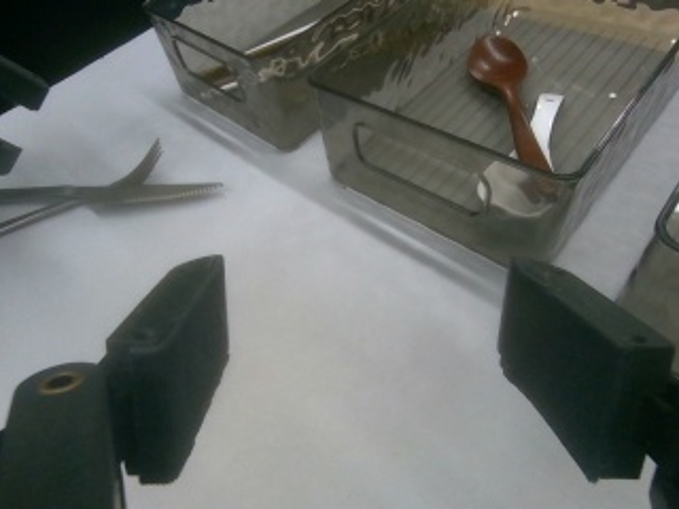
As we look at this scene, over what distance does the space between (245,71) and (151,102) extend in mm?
157

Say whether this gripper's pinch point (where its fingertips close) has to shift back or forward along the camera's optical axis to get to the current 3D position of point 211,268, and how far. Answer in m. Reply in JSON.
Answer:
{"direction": "back", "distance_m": 0.024}

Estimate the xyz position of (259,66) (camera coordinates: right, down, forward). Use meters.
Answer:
(-0.050, -0.117, 0.284)

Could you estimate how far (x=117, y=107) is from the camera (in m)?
0.412

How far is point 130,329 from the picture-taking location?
0.069 metres

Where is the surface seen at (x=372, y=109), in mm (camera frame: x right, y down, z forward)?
(16, -74, 234)

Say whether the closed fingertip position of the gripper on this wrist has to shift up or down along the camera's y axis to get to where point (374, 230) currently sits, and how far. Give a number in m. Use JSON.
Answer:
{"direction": "up", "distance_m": 0.022}

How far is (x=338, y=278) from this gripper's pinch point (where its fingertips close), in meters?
0.156

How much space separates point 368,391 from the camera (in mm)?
226

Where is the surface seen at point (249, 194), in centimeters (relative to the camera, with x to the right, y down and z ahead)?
(-6.3, -4.2, 32.0)

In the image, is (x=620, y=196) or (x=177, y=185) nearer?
(x=620, y=196)

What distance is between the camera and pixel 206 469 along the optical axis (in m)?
0.214

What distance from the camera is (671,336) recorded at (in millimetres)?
193

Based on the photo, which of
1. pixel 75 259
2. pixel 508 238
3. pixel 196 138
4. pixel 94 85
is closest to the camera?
pixel 508 238

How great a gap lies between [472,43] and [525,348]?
1.176ft

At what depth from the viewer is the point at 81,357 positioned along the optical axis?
0.853 feet

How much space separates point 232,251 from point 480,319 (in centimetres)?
15.4

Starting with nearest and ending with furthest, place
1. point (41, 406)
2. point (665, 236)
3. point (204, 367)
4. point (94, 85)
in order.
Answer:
1. point (41, 406)
2. point (204, 367)
3. point (665, 236)
4. point (94, 85)

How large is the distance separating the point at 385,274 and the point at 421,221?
4.0cm

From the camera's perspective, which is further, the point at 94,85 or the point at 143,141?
the point at 94,85

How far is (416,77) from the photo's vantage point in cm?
34.6

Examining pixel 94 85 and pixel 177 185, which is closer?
pixel 177 185

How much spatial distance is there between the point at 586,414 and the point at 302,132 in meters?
0.294

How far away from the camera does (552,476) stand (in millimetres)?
194

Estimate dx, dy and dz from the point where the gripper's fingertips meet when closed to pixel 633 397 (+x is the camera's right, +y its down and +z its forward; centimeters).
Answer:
(3.9, 1.5, -4.3)

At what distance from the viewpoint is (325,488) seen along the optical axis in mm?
203
